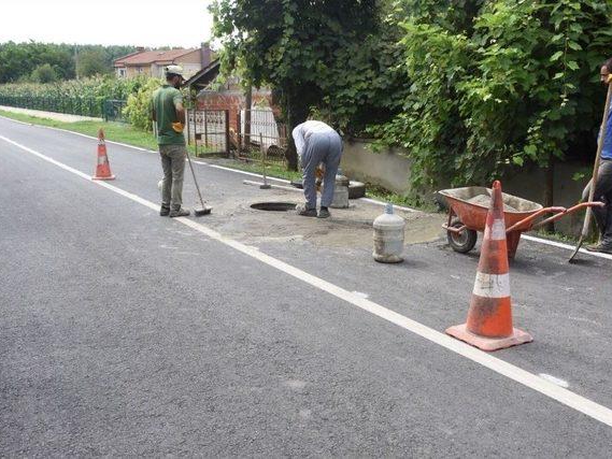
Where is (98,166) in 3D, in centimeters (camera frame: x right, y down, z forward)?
(-429, -131, 1363)

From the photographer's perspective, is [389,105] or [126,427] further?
[389,105]

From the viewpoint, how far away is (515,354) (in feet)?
14.1

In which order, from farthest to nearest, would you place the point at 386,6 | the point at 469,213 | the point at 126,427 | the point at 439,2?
the point at 386,6
the point at 439,2
the point at 469,213
the point at 126,427

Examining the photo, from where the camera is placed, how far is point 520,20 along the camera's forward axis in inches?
313

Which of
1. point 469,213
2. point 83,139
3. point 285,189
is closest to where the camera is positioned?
point 469,213

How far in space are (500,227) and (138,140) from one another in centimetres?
2269

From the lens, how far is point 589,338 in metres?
4.60

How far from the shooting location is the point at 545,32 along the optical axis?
7.83 meters

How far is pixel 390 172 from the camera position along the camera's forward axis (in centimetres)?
1223

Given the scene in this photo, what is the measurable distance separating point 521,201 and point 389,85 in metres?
6.41

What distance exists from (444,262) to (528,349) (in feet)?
8.12

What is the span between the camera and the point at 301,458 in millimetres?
3087

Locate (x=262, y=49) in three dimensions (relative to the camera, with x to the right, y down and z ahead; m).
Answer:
(-0.99, -4.15, 15.13)

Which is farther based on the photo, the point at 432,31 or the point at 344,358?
the point at 432,31

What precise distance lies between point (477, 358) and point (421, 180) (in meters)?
6.20

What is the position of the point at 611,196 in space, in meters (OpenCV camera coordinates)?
(3.31, -0.36, 7.01)

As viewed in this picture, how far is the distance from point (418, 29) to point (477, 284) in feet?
19.0

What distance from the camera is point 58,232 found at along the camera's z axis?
8298mm

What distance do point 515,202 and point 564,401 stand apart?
3.82 m

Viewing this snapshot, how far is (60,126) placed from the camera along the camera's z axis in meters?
37.1

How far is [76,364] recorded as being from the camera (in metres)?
4.17

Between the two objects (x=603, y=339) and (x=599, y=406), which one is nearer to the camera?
(x=599, y=406)
